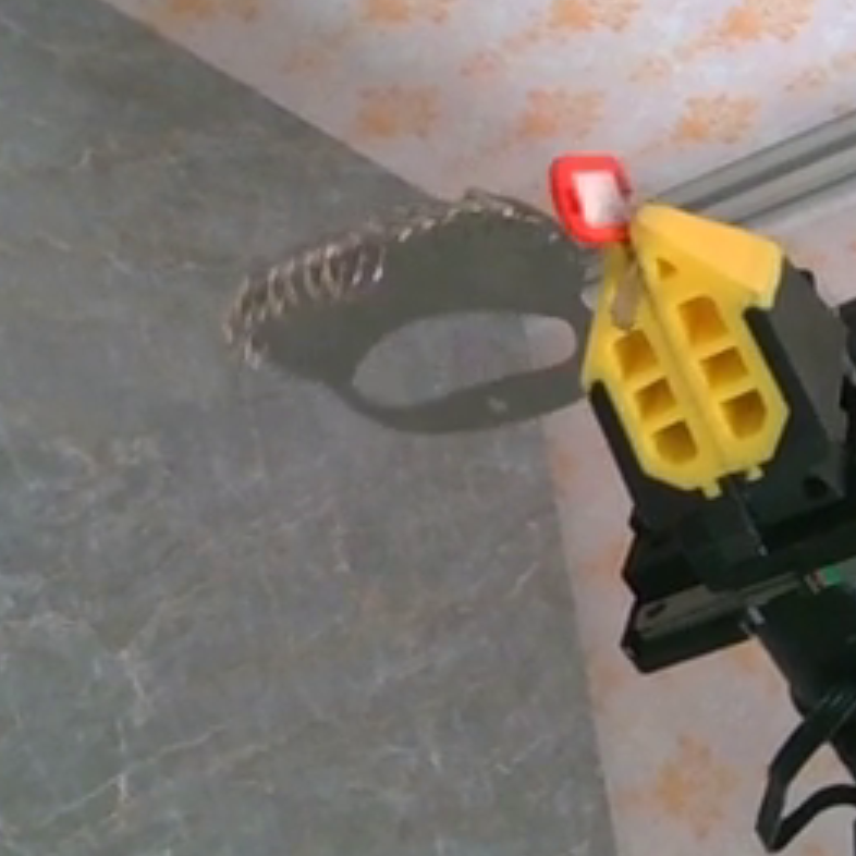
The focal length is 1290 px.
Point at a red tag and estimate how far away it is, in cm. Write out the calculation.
Position in the image: (589, 181)
Endpoints: (589, 155), (589, 243)
Span in pixels = 243 - 155 = 88 px
True span ≈ 2.1 cm
Depth = focal length · true span / span in pixels = 1290 · 2.1 / 88 = 30.8 cm
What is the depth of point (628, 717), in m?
0.779
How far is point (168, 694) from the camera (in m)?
0.477
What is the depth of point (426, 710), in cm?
60.8
